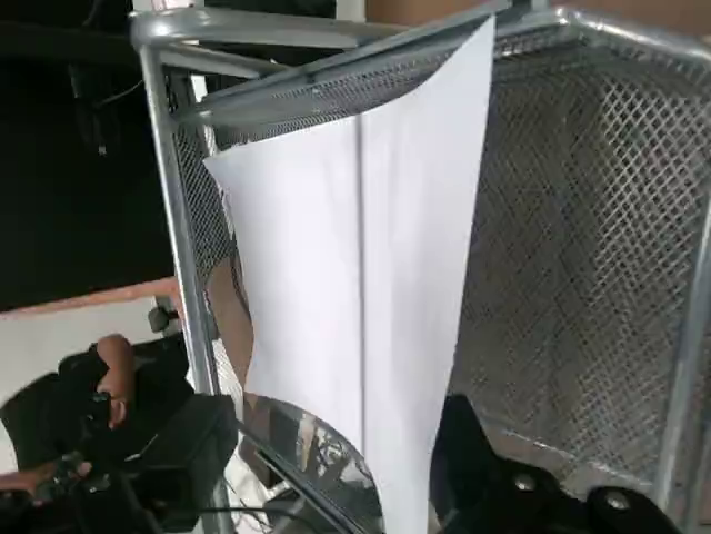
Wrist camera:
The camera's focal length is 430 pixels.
1. ok so the surface at (54, 434) and the paper at (357, 278), which one is further away from the camera in this shot
the surface at (54, 434)
2. ok so the surface at (342, 352) and the surface at (521, 442), which one is further away from the camera in this shot
the surface at (521, 442)
3. ok so the surface at (42, 334) and the surface at (510, 233), which one is further away from the camera in this shot
the surface at (42, 334)
4. Give the depth of the surface at (331, 399) relative to the camera.
31.7cm
5. Would the surface at (316, 468) be more than 20cm from the camera in this shot?
yes
6. Give an estimate of the distance between the paper at (357, 278) and the surface at (342, 352).
5.9cm
